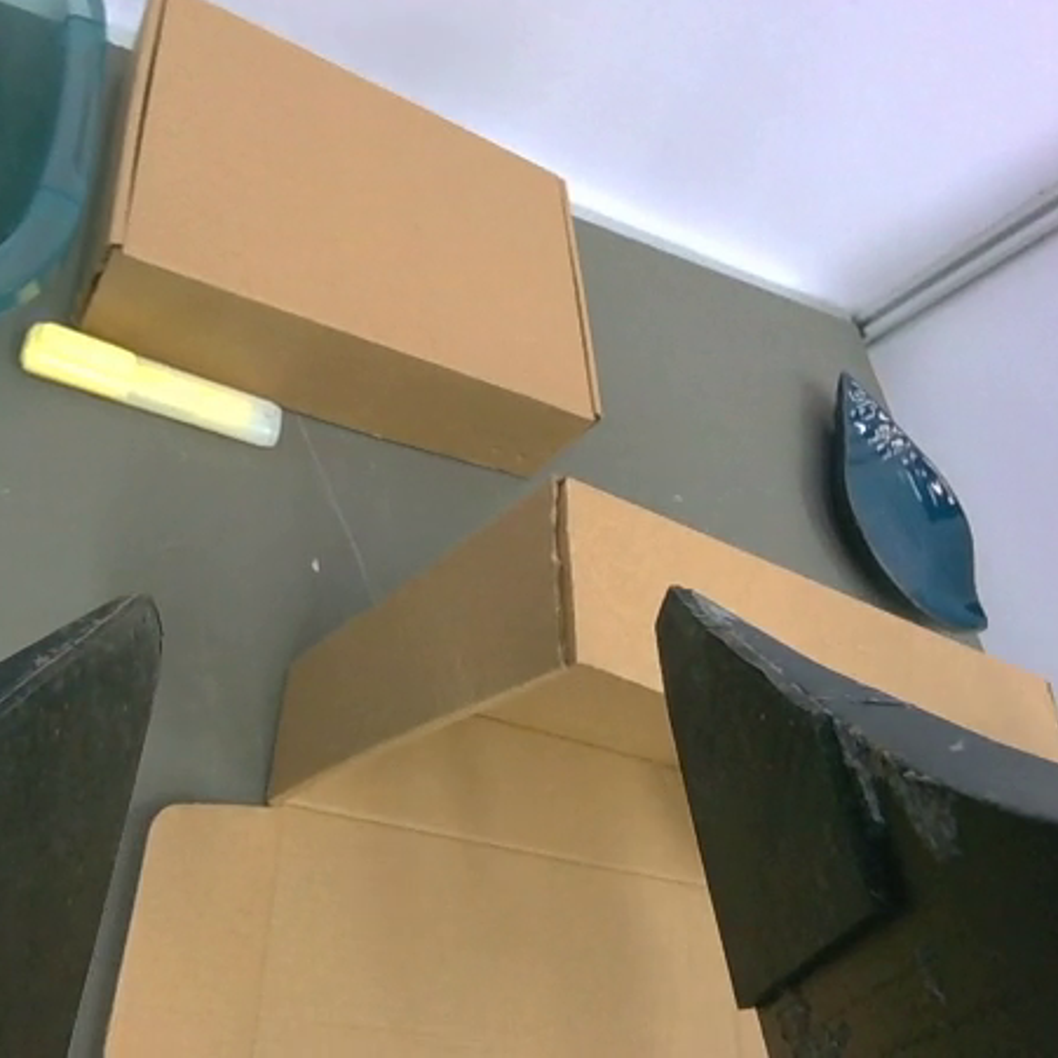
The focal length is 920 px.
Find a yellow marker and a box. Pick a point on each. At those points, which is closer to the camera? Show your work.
Yellow marker: at (62, 355), depth ≈ 38.7 cm
Box: at (327, 249), depth ≈ 43.1 cm
Depths: 38.7 < 43.1
Closer to the camera: yellow marker
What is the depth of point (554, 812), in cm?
43.5
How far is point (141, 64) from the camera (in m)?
0.420
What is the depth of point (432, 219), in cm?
48.3
